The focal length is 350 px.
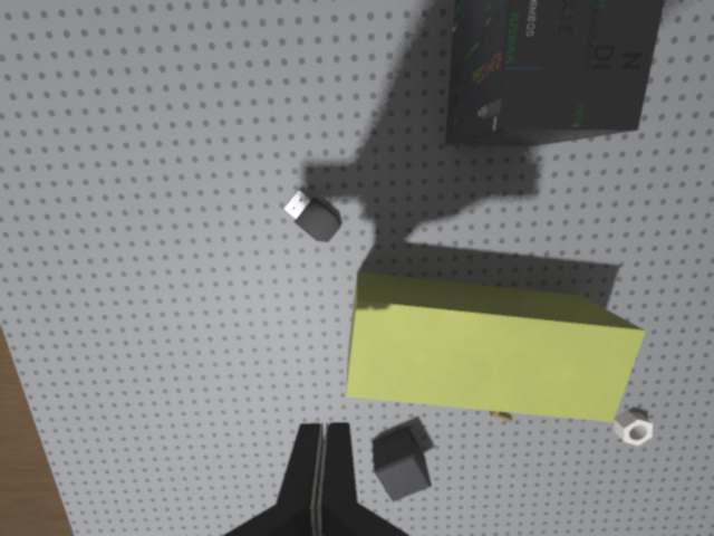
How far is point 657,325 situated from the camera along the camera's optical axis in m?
0.232

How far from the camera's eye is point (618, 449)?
25.8 centimetres

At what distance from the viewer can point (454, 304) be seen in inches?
7.18

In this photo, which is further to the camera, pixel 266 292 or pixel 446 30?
pixel 266 292

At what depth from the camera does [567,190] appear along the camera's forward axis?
0.209 m

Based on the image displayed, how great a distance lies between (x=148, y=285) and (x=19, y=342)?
0.103 m

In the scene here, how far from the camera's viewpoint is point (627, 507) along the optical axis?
10.74 inches

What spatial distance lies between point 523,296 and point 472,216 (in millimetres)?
58

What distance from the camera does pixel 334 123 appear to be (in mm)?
199

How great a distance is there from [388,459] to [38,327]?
0.824 feet

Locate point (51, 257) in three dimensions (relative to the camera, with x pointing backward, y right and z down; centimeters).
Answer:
(-21.9, -19.4, -0.7)

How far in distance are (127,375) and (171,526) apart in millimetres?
138

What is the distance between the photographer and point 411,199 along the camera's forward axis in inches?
8.26

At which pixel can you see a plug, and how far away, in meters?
(314,217), 0.205 meters

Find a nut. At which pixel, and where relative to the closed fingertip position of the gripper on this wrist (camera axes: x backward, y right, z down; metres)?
(636, 431), offset (-0.138, 0.212, 0.061)

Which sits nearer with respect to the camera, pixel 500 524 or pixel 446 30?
pixel 446 30

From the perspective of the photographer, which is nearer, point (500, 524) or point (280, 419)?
point (280, 419)

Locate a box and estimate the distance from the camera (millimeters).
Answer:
(548, 69), 122 millimeters

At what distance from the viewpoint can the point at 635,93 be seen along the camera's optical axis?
12.4 centimetres

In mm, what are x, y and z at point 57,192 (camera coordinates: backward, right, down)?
(-209, -181, -45)

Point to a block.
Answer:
[488,348]
